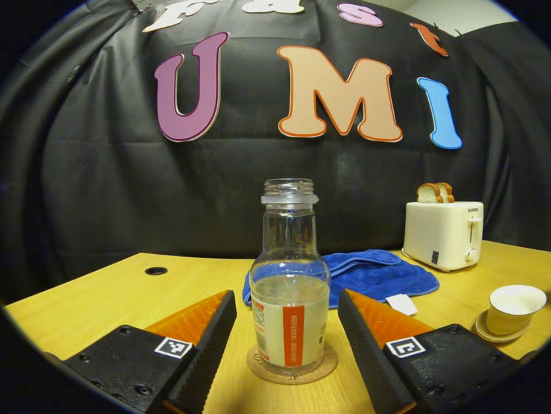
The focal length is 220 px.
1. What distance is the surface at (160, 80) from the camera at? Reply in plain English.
Around 17.7in.
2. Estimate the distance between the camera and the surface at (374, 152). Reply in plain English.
I'd say 19.1in.
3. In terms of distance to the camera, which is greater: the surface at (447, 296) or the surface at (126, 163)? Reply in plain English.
The surface at (126, 163) is the more distant one.
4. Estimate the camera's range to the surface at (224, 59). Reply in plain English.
That's 17.5in.
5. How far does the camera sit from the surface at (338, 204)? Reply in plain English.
Roughly 19.8in.
